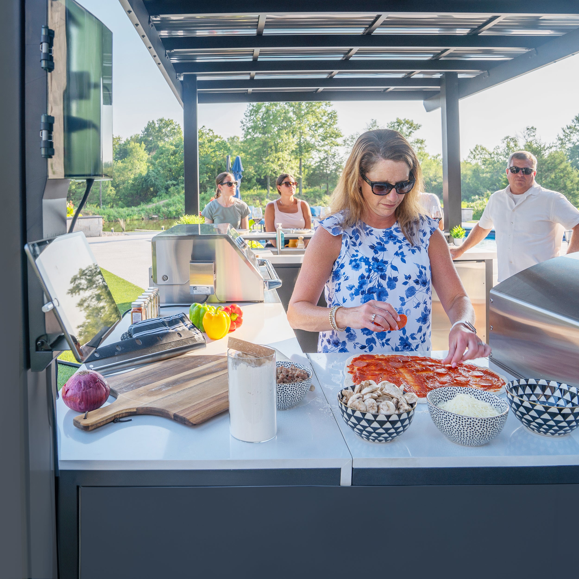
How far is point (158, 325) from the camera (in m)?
1.839
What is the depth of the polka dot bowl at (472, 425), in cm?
102.0
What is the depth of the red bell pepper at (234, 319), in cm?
223.0
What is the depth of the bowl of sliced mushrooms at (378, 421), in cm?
102.7
